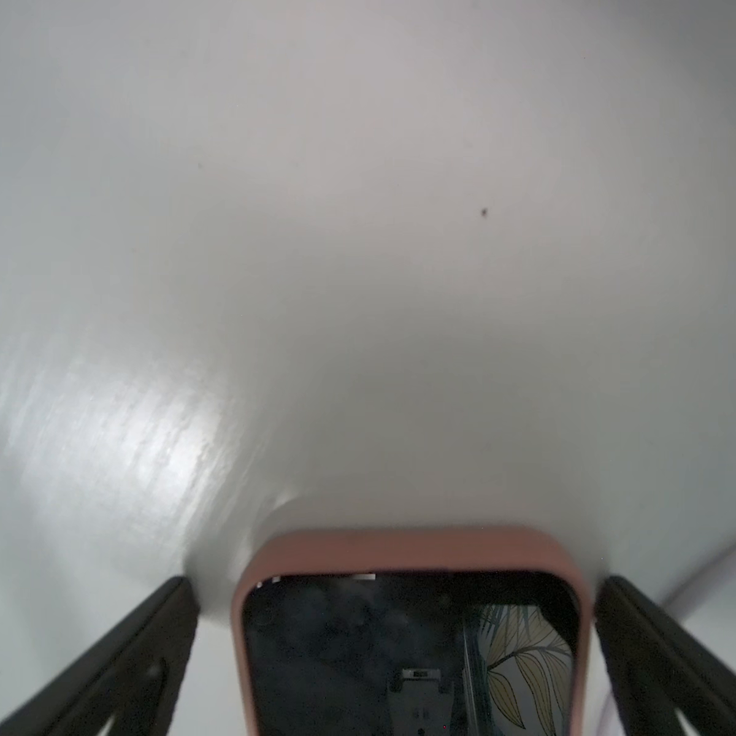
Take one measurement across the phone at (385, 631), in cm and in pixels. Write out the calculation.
True size ≈ 7.4 cm
Opposite edges: (233, 631), (588, 631)
Size in pixels = 588 − 233 = 355 px
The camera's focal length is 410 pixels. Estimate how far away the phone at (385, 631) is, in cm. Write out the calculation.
Distance = focal length × true size / size in pixels = 410 × 7.4 / 355 = 8.5 cm
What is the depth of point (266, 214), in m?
0.075
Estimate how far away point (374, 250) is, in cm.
7.7
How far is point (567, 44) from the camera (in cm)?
6.9
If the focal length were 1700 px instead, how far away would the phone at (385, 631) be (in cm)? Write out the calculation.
Distance = focal length × true size / size in pixels = 1700 × 7.4 / 355 = 35.4 cm
